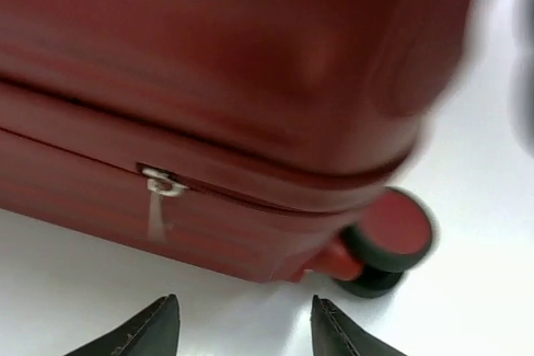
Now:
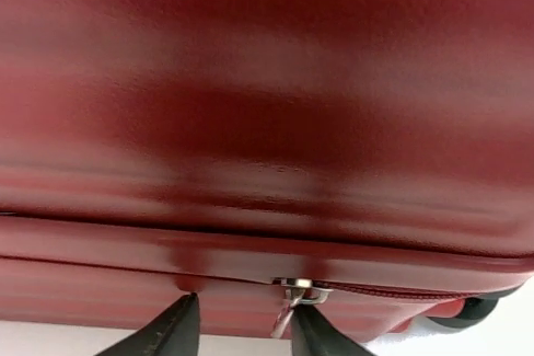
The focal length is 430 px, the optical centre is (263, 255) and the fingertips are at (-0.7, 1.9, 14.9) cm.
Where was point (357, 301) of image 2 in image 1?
[229, 221]
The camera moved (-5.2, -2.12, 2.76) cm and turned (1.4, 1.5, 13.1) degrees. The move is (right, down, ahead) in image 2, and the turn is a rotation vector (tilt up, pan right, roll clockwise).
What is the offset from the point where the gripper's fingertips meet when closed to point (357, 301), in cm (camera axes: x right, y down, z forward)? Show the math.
Match in image 1: (229, 221)
Lens distortion: small
Without the rotation = (229, 221) rotated by (-1.4, -1.5, -13.1) degrees = (212, 241)
Disparity in x = 212 - 357 = -145 px
Pixels from centre = 212 - 263 = -51 px
Depth = (focal length * move right - pixels from centre * move ahead) / disparity = (430 * (-5.2) - (-51) * 2.76) / (-145) = (-2236 - (-140.76)) / (-145) = -2095.24 / (-145) = 14.4 cm
Right of the camera = (x - centre x) * depth / focal length = (357 - 263) * 14.4 / 430 = 3.1 cm
Down from the camera = (y - centre y) * depth / focal length = (301 - 255) * 14.4 / 430 = 1.5 cm
Offset = (right, down, depth) - fingertips = (3.1, 1.5, 14.4) - (-0.7, 1.9, 14.9) = (3.8, -0.4, -0.5) cm
Between the fingers? maybe
